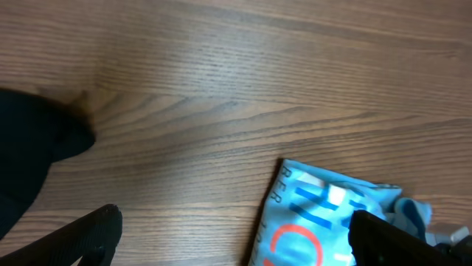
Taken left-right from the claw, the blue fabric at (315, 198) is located 8 centimeters to the right.
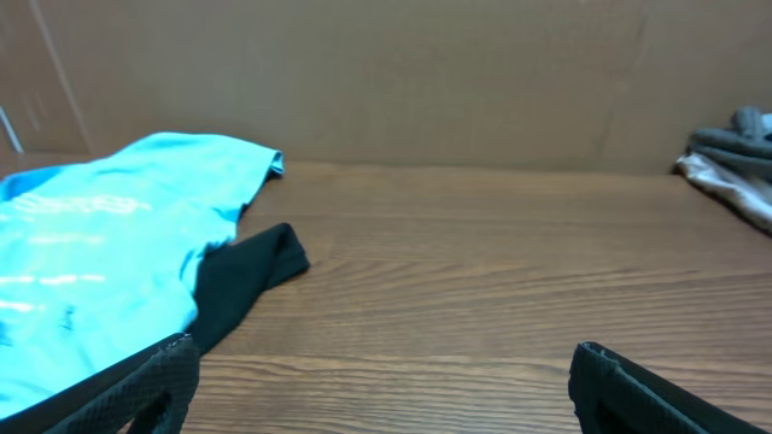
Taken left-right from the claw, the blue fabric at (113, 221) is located 28 centimeters to the left.
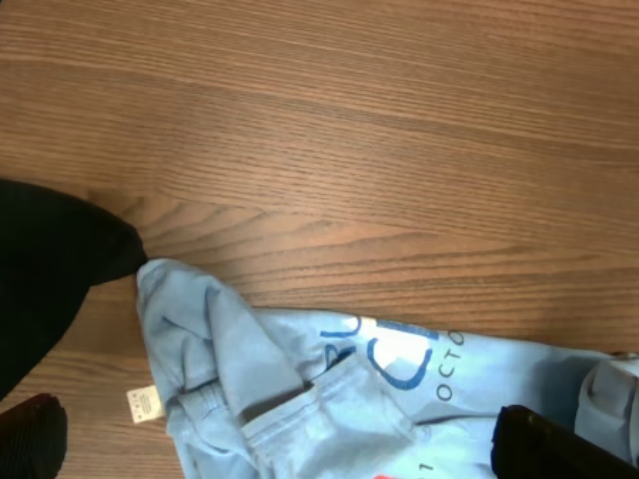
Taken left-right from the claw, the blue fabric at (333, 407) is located 4 centimeters to the right.
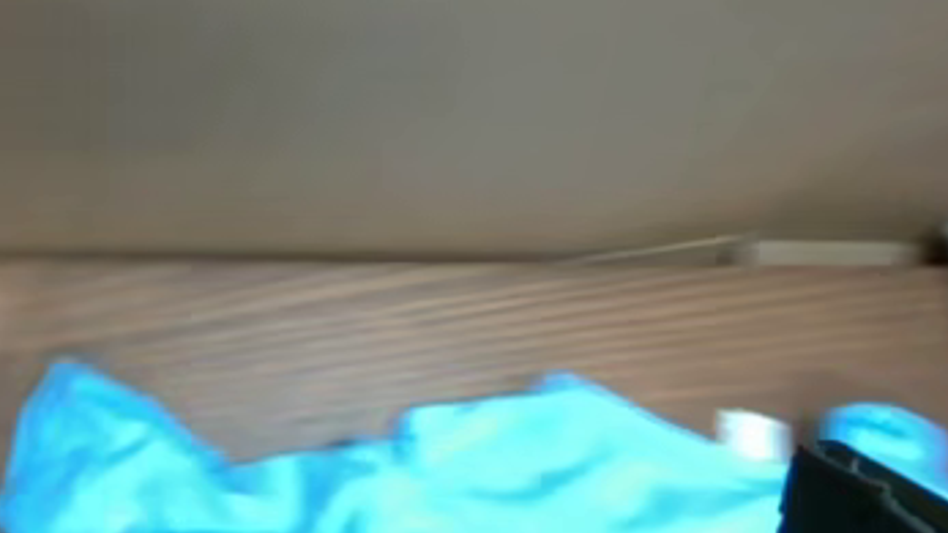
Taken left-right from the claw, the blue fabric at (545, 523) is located 8 centimeters to the right.
